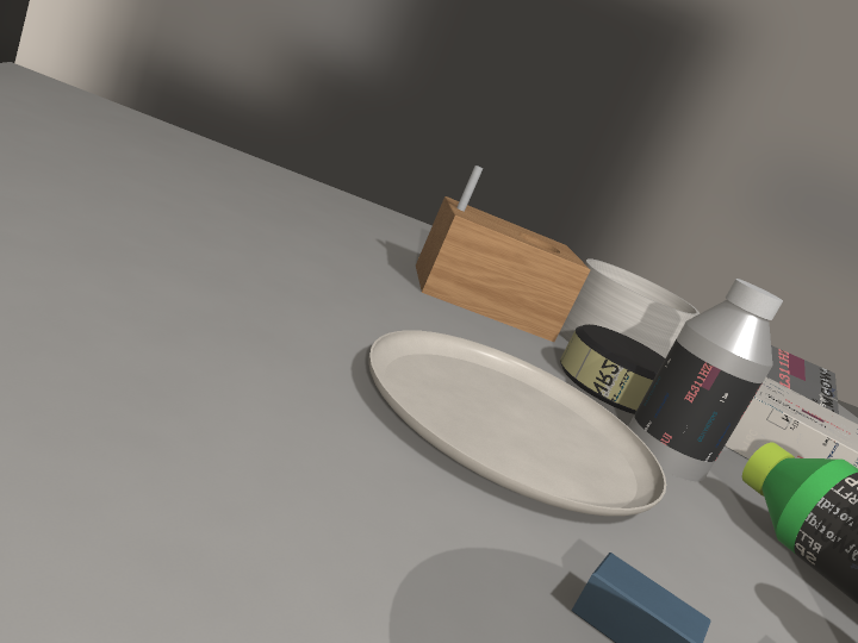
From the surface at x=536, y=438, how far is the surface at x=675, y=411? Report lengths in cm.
9.8 cm
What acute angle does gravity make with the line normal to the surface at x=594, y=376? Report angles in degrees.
90°
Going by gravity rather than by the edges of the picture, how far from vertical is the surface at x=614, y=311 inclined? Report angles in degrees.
0°
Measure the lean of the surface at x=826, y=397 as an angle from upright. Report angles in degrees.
59°
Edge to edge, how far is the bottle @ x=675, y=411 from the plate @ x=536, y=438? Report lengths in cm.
1.1 cm
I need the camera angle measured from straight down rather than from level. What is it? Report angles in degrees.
73°
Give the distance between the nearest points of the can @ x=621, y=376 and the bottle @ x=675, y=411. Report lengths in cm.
2.4 cm
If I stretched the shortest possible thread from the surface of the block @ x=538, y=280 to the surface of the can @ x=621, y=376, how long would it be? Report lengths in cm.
3.3 cm
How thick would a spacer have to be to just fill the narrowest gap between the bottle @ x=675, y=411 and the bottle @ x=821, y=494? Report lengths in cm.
2.1 cm
